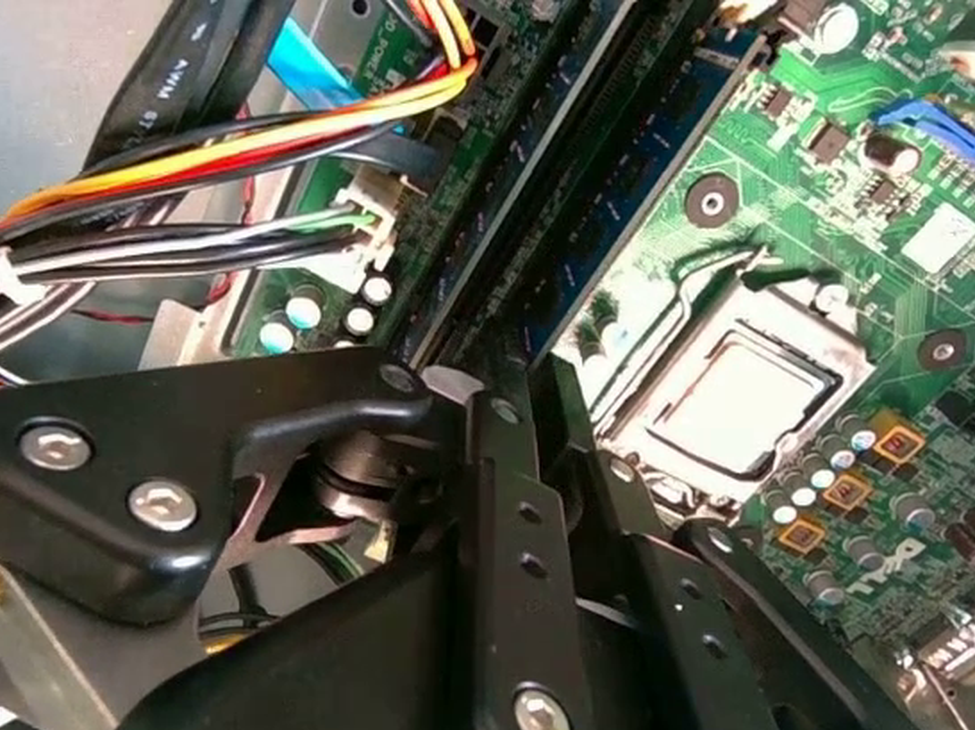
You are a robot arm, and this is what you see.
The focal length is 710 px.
The real width of the processor socket at (756, 373) is roughly 6 centimeters.
